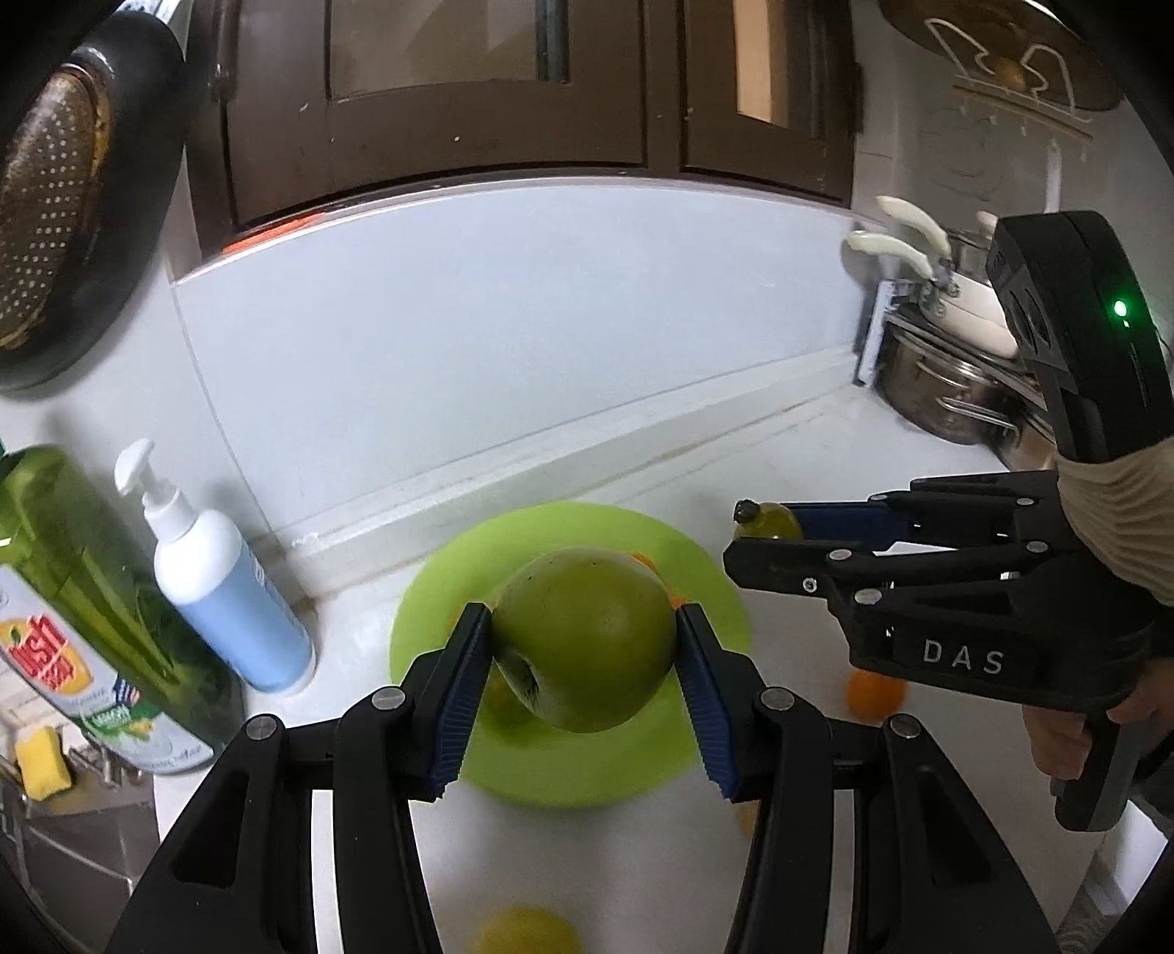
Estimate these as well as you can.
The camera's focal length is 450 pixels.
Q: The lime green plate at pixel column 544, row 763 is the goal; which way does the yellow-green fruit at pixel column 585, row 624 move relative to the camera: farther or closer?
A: farther
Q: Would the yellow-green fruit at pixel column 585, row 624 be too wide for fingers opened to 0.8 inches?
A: Yes.
